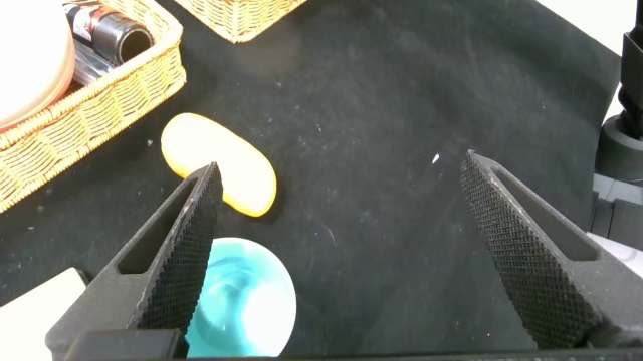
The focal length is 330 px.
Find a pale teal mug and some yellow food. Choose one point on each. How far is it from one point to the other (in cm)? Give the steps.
Pale teal mug: at (242, 324), depth ≈ 25.9 cm
Yellow food: at (199, 143), depth ≈ 28.2 cm
Gap in the image plane ≈ 15.3 cm
Depth gap = 28.2 - 25.9 = 2.3 cm
Total distance = √(gap in the image plane² + depth gap²) = √(15.3² + 2.3²) = 15.5 cm
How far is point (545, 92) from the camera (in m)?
0.49
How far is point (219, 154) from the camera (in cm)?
28.2
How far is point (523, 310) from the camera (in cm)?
9.0
